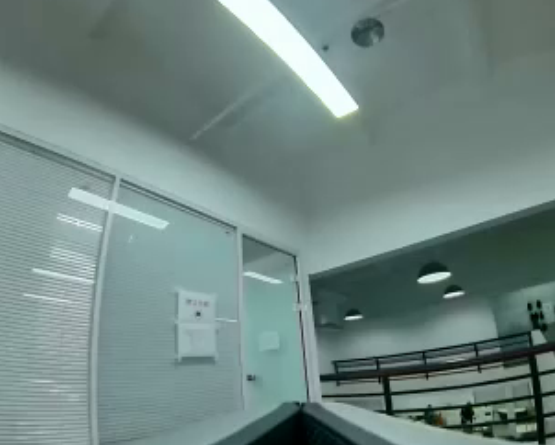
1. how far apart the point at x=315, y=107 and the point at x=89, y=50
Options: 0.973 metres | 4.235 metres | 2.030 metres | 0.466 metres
2.030 metres
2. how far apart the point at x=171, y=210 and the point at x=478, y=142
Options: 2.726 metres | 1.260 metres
2.726 metres
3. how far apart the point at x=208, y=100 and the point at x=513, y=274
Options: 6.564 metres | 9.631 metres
6.564 metres
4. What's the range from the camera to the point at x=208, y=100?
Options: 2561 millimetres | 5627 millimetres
2561 millimetres
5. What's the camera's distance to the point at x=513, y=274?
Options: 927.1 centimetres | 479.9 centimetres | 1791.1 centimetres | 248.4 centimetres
479.9 centimetres
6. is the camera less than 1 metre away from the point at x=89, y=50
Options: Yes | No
No
